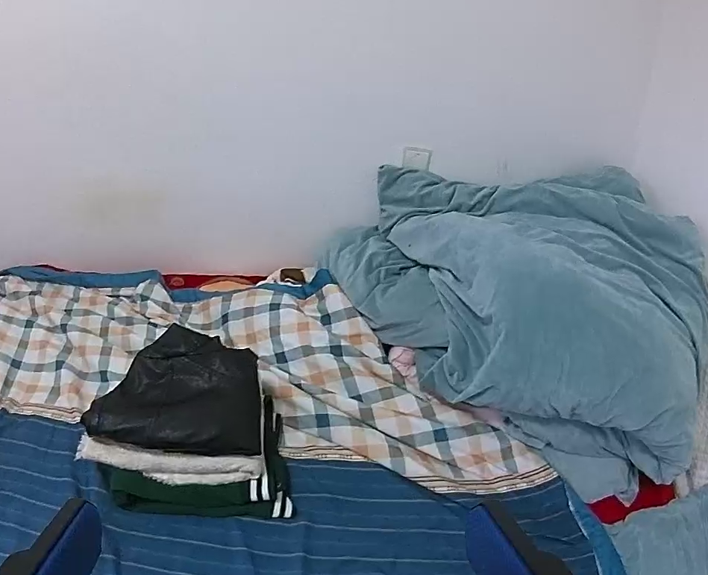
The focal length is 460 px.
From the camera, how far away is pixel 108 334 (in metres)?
1.07

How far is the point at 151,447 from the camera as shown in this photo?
695mm

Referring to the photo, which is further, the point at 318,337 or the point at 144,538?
the point at 318,337

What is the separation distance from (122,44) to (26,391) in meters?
0.93

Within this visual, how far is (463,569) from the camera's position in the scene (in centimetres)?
71.9

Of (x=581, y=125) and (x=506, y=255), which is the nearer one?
(x=506, y=255)

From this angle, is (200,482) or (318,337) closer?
(200,482)

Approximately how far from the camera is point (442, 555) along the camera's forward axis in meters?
0.74

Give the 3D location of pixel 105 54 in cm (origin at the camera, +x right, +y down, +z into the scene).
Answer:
(-61.8, -66.0, 98.1)

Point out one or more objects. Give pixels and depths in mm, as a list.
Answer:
- rumpled teal duvet (547,306): 849 mm

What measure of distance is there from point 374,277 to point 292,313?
22.6 cm

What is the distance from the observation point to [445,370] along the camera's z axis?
0.98m

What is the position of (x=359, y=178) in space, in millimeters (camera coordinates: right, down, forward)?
(23, -316, 1305)

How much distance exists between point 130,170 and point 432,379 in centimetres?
98.9

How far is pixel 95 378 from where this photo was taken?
94.4 cm

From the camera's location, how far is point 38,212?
3.828 ft

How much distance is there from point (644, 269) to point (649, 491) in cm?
54.8

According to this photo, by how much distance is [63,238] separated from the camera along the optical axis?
122.8cm
